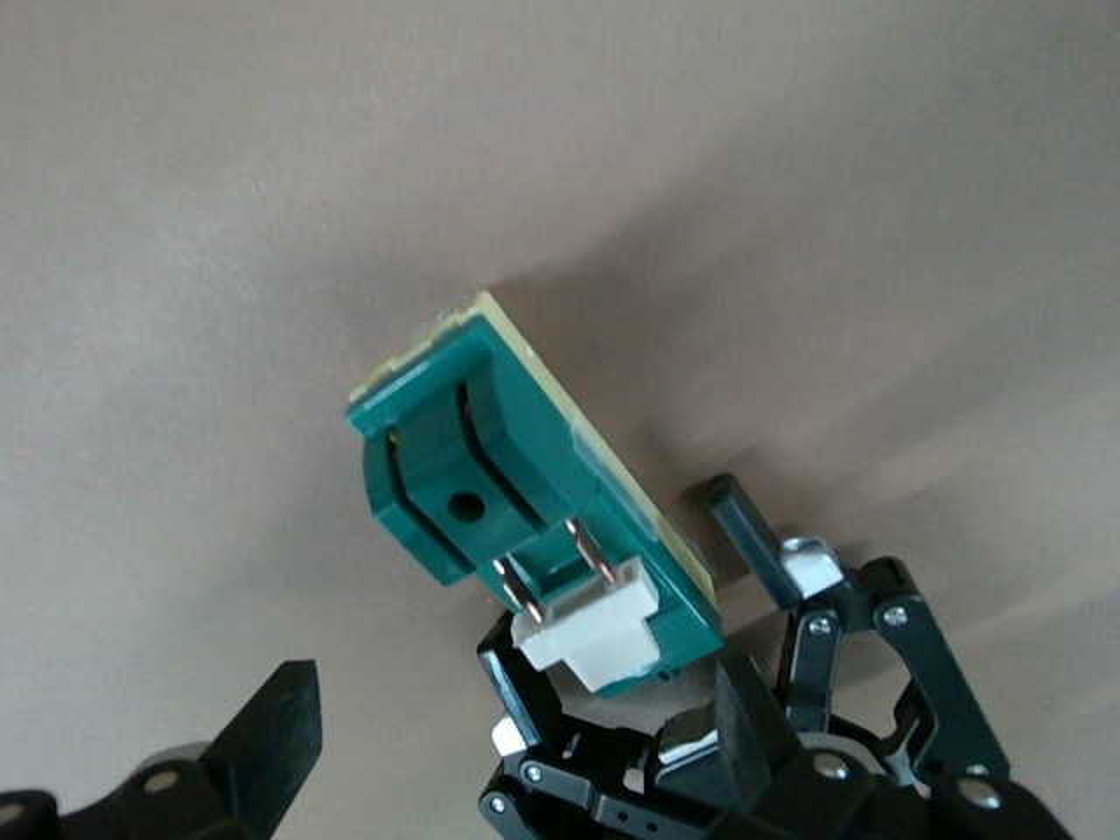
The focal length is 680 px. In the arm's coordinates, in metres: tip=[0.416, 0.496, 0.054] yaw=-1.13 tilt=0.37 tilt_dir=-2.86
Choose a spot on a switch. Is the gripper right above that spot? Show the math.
Switch: pixel (464, 447)
Where the gripper would land: (524, 632)
Offset right in the image ≈ -0.010 m
Offset up in the image ≈ 0.056 m
Image right, in the arm's axes = (cos(yaw), sin(yaw)) = (cos(-1.13), sin(-1.13)) = (0.427, -0.904)
Image up, in the arm's axes = (-sin(yaw), cos(yaw)) = (0.904, 0.427)
Move = offset right * image right + offset up * image up = -0.010 * (0.427, -0.904) + 0.056 * (0.904, 0.427) = (0.046, 0.033) m
Goal = tip + move = (0.416, 0.496) + (0.046, 0.033) = (0.462, 0.529) m
Length of the move = sqrt(0.046^2 + 0.033^2) = 0.057 m
Lined up (within 0.02 m)? 0.057 >= 0.02, so no
